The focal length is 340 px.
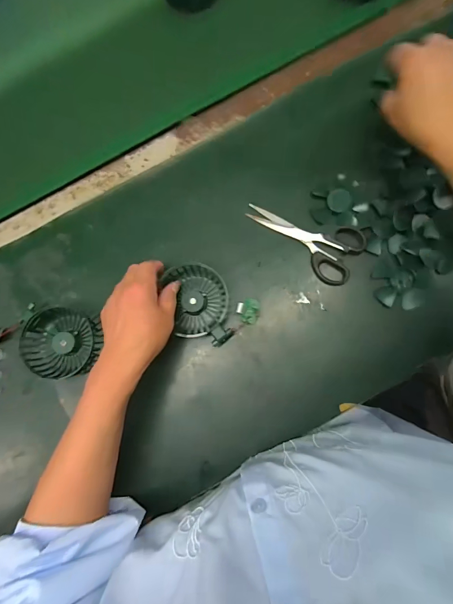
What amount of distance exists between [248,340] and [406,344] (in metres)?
0.198

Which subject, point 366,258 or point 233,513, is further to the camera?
point 366,258

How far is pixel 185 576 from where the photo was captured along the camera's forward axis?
25.4 centimetres

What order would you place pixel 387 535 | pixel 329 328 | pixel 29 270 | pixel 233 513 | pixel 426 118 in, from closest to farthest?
pixel 387 535 → pixel 233 513 → pixel 426 118 → pixel 329 328 → pixel 29 270

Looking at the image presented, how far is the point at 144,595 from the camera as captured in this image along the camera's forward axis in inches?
10.18

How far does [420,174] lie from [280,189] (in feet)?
0.571

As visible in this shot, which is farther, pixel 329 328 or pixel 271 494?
pixel 329 328

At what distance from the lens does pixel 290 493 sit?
0.276 metres

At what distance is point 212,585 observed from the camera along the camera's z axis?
23.4 cm

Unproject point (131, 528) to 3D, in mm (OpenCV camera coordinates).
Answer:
(-93, 224, 337)

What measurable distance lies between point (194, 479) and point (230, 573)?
0.177 meters

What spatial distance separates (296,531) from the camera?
0.821ft

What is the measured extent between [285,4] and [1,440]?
708mm

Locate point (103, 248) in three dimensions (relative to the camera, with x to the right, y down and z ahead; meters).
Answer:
(-0.163, -0.071, 0.470)

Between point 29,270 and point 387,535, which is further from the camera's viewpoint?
point 29,270

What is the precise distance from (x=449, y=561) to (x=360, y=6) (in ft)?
2.150

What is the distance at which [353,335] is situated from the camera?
41.4 centimetres

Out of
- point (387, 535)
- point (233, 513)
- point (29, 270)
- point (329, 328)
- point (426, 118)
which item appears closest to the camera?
point (387, 535)

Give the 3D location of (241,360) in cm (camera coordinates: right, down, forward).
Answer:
(2.0, 7.3, 42.2)

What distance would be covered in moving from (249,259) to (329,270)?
10.3cm

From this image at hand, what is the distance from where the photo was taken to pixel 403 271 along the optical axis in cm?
41.4

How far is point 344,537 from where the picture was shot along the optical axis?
0.760 ft

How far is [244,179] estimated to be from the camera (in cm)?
45.8
